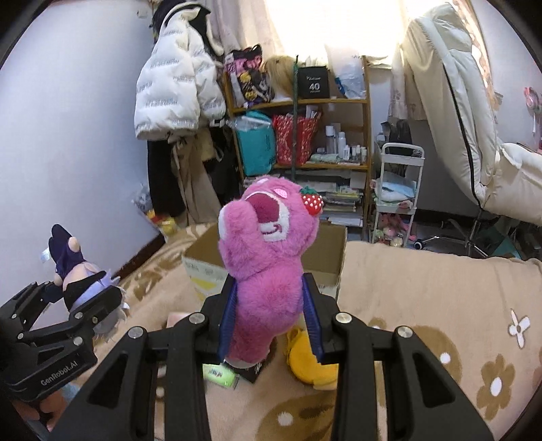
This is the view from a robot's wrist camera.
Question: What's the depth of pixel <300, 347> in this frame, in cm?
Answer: 25.3

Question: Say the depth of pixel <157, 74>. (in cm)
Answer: 60.7

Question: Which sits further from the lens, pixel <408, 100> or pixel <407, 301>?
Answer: pixel <408, 100>

